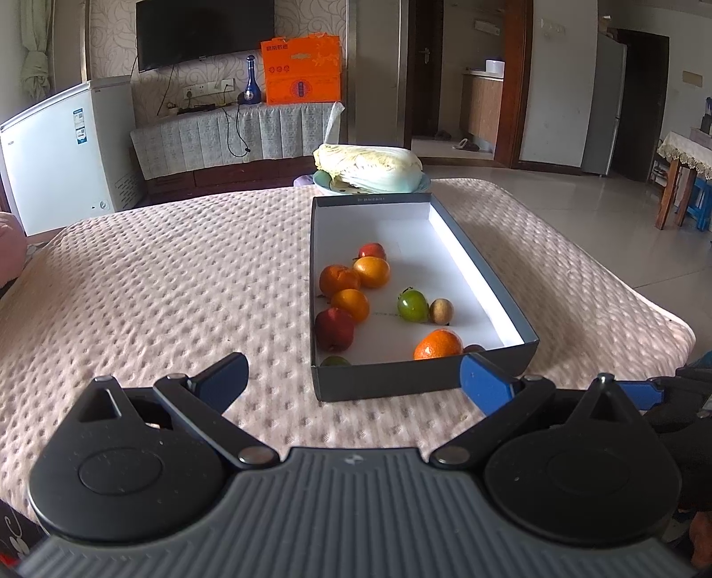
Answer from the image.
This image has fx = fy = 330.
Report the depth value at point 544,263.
roughly 0.40 metres
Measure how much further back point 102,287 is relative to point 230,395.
roughly 0.23 metres
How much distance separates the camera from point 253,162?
roughly 1.72 metres
